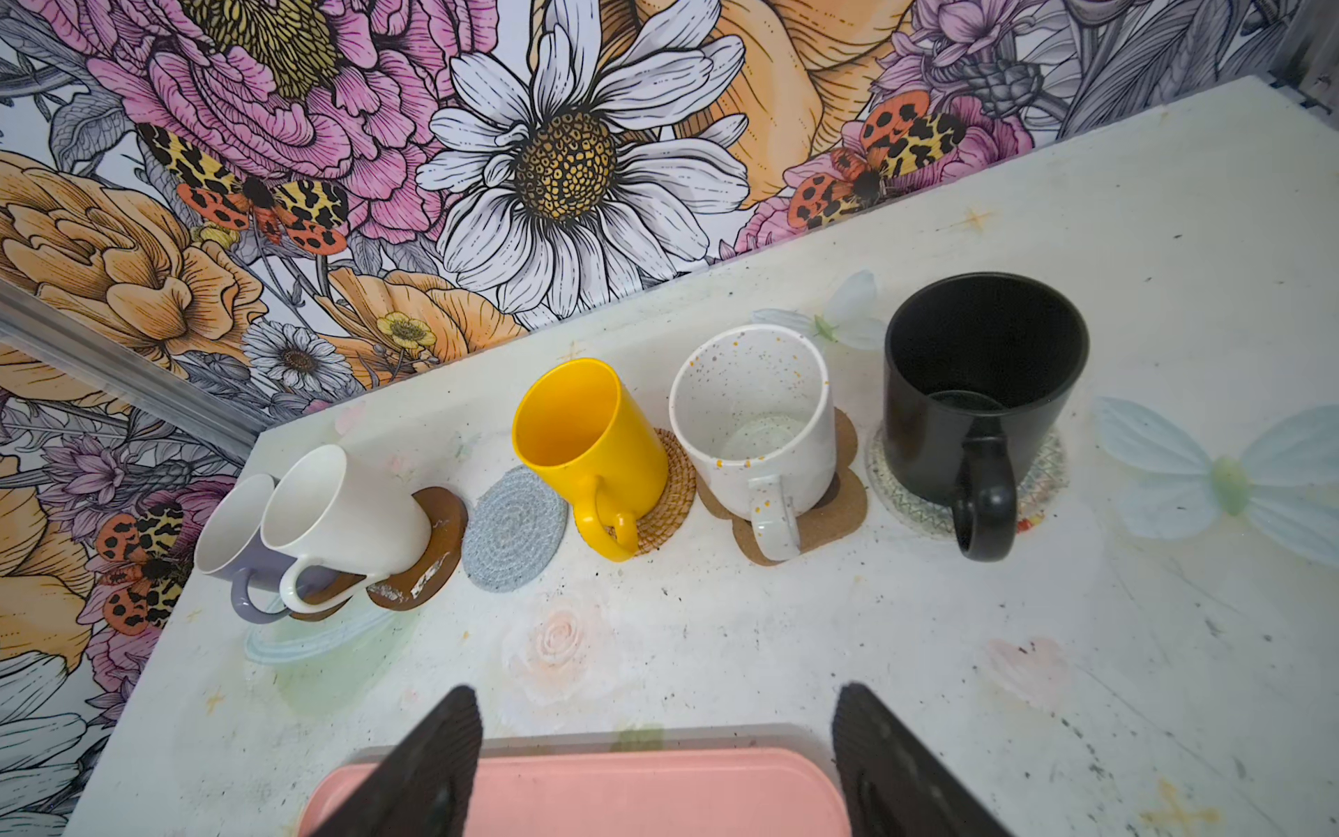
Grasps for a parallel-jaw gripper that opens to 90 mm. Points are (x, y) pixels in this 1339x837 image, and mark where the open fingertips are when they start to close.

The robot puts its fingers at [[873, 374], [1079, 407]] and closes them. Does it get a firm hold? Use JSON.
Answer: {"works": true}

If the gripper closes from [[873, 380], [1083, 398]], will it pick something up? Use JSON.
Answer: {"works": true}

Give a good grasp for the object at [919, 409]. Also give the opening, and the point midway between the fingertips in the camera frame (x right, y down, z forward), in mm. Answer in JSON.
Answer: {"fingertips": [[870, 385], [1077, 422]], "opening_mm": 90, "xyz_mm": [157, -20, 238]}

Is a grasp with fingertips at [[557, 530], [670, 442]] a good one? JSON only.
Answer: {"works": false, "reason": "slips"}

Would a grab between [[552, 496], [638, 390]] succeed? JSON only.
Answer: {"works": true}

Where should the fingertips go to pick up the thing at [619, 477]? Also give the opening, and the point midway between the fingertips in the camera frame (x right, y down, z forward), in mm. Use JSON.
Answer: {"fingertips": [[548, 496], [646, 400]], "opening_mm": 90, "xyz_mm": [-39, 3, 319]}

